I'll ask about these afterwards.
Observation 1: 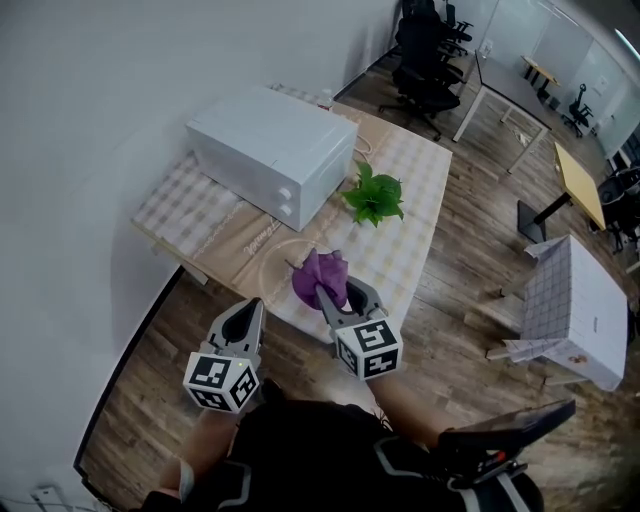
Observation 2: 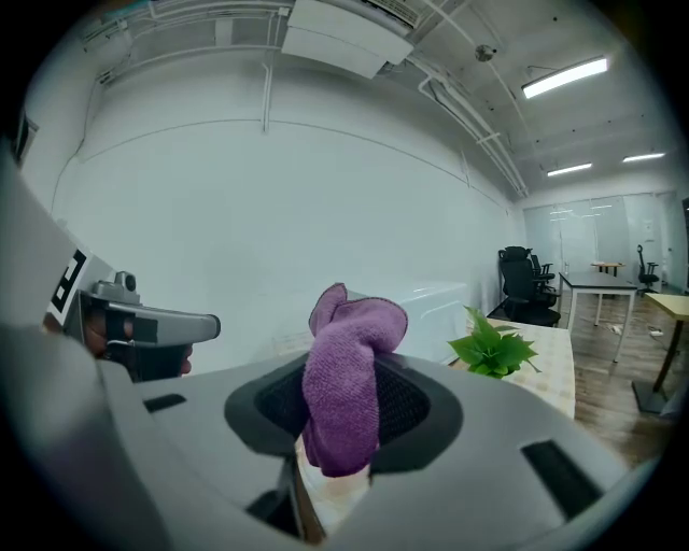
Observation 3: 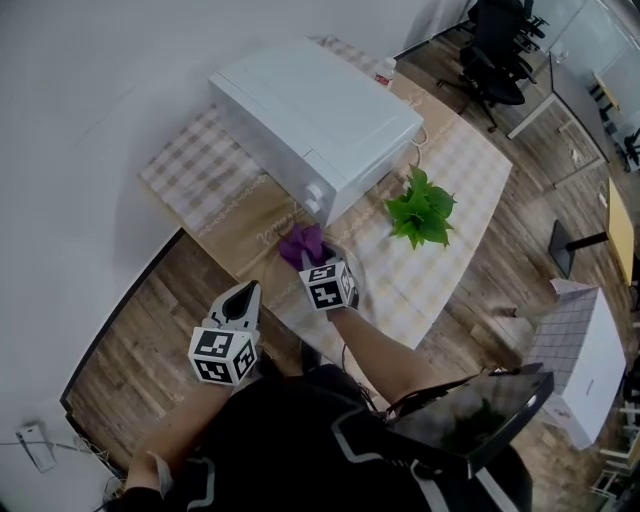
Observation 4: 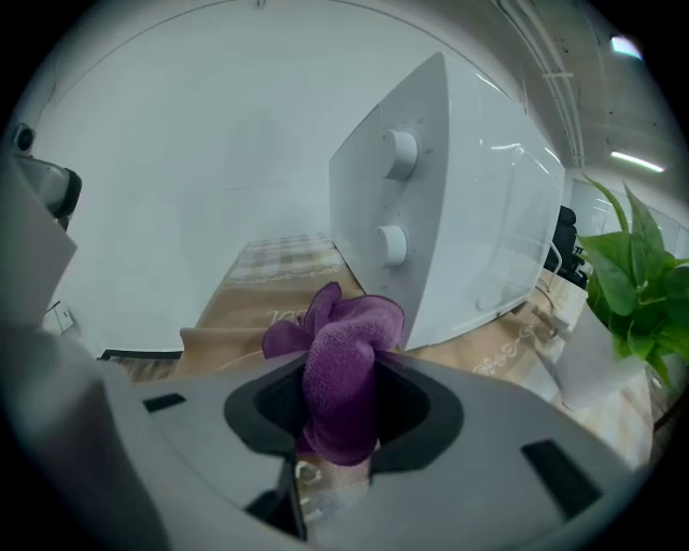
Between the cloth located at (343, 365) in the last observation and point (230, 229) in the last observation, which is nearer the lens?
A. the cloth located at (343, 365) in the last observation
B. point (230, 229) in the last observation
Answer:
A. the cloth located at (343, 365) in the last observation
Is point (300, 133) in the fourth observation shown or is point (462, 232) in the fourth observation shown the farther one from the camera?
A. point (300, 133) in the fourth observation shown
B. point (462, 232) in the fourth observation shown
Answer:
A. point (300, 133) in the fourth observation shown
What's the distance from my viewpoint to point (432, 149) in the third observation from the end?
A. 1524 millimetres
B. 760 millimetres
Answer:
A. 1524 millimetres
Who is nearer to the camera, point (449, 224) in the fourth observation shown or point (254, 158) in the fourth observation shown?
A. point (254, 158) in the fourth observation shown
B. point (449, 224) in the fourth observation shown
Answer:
B. point (449, 224) in the fourth observation shown
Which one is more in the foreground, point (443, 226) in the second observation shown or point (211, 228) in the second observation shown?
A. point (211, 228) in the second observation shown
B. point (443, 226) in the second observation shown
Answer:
A. point (211, 228) in the second observation shown
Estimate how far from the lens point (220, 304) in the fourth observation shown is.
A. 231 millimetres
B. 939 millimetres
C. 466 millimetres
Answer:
A. 231 millimetres
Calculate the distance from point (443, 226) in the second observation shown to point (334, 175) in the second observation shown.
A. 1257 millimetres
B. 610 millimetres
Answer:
A. 1257 millimetres
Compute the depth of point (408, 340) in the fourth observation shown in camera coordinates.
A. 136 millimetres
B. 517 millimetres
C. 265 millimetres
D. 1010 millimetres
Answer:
A. 136 millimetres
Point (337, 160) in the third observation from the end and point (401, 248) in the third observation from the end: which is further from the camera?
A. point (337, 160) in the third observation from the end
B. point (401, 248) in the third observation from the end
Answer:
B. point (401, 248) in the third observation from the end
